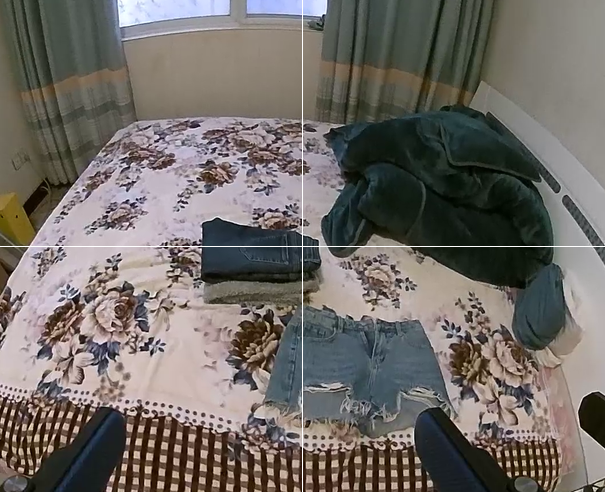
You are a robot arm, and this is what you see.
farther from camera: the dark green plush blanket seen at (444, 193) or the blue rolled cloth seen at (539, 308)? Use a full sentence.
Given the dark green plush blanket seen at (444, 193) and the blue rolled cloth seen at (539, 308), the farther one from the lens is the dark green plush blanket.
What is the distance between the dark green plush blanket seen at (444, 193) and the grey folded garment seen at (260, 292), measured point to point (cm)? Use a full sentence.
A string stretched from the dark green plush blanket seen at (444, 193) to the grey folded garment seen at (260, 292) would measure 48.4 centimeters.
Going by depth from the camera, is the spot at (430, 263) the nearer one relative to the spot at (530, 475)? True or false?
false
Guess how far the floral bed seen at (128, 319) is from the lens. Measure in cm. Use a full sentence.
The floral bed seen at (128, 319) lies at roughly 59.7 centimeters from the camera.
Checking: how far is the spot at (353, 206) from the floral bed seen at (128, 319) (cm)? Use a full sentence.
The 3D distance between the spot at (353, 206) and the floral bed seen at (128, 319) comes to 55.2 centimeters.
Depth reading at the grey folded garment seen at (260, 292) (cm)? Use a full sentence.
The grey folded garment seen at (260, 292) sits 64.7 centimeters from the camera.
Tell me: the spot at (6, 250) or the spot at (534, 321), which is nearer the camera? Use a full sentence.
Weighing the spot at (6, 250) against the spot at (534, 321) for camera distance, the nearer is the spot at (534, 321).
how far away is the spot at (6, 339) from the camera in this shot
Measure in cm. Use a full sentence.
The z-distance from the camera to the spot at (6, 339) is 52.3 centimeters.
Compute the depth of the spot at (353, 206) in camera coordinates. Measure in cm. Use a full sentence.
The spot at (353, 206) has a depth from the camera of 82.4 centimeters.
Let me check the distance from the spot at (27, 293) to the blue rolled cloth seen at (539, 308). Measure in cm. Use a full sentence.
From the spot at (27, 293) to the blue rolled cloth seen at (539, 308) it is 116.2 centimeters.
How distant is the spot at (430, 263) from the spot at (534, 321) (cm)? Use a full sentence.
The distance of the spot at (534, 321) from the spot at (430, 263) is about 28.9 centimeters.
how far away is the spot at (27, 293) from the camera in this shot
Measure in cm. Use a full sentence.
The camera sees the spot at (27, 293) at a depth of 61.9 centimeters.
